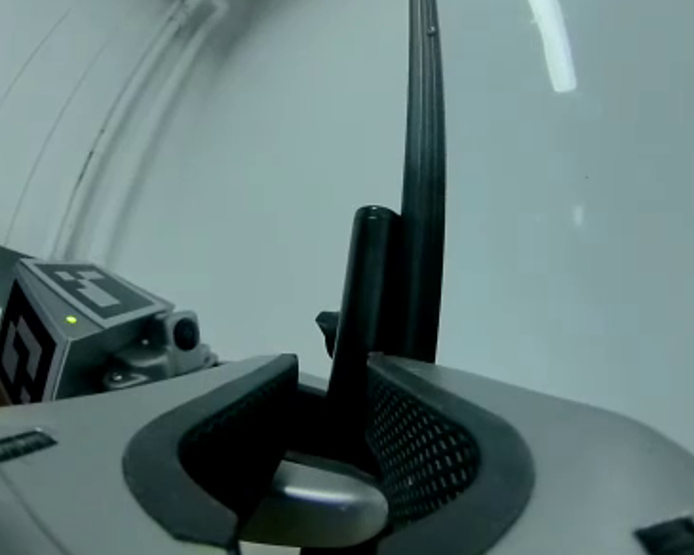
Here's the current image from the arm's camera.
Relative to the camera, pixel (343, 124) sits at a depth of 0.598 metres.
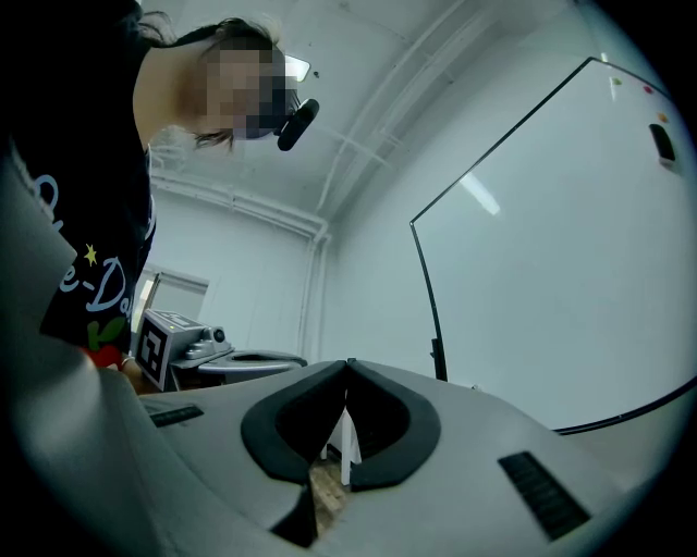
Relative to the camera, pixel (440, 339) sits at a depth of 0.439 metres.
